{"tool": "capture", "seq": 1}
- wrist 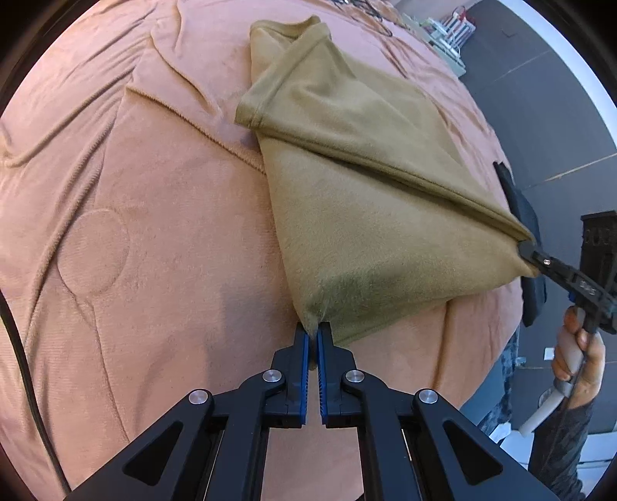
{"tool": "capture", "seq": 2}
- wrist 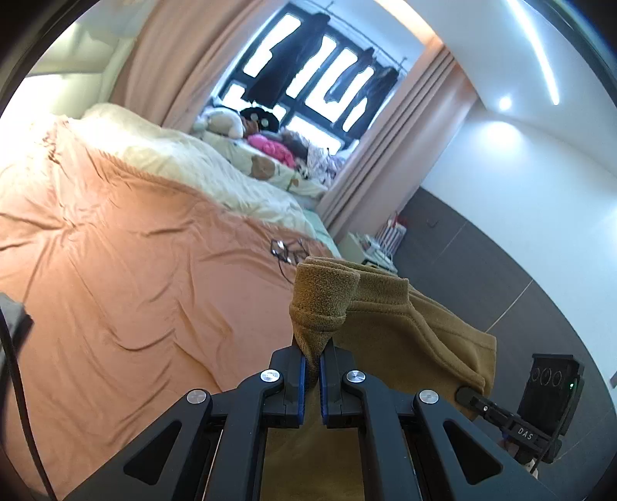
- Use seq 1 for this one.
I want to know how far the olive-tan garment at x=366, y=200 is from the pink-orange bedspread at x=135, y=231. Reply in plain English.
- Roughly 13.7cm in a straight line.
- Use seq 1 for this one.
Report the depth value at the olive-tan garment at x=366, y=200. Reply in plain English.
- It's 13.5cm away.
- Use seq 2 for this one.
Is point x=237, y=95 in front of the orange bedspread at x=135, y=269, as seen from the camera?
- No.
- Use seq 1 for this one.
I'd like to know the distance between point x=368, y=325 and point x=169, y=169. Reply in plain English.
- Roughly 15.9cm in a straight line.
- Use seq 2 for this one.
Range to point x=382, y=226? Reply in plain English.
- 195.2cm or so.
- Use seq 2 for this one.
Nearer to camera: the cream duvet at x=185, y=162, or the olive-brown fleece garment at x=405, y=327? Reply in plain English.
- Going with the olive-brown fleece garment.
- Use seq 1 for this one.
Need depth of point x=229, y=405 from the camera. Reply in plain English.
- Around 6.4cm.
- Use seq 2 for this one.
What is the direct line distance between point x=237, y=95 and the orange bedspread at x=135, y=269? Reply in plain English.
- roughly 187.5cm
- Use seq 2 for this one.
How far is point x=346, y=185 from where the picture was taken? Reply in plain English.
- That's 169.7cm.
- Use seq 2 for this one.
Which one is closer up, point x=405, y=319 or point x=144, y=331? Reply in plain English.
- point x=405, y=319
